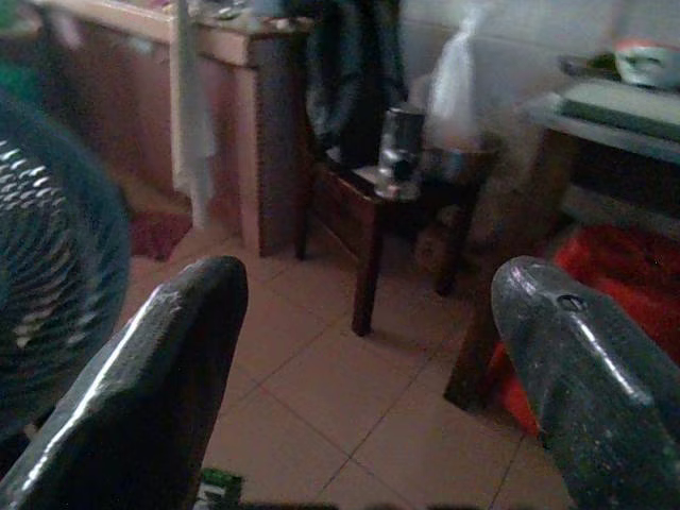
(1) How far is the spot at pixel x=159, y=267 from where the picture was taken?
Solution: Somewhere near 48.5 in.
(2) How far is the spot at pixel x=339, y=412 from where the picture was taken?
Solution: Somewhere near 37.2 in.
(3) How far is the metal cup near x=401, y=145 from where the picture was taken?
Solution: Somewhere near 35.7 in.
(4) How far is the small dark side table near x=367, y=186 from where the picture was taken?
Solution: Somewhere near 39.9 in.
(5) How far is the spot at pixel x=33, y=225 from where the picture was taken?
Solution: Somewhere near 12.0 in.
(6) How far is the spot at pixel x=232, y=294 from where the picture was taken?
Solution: Somewhere near 3.5 in.
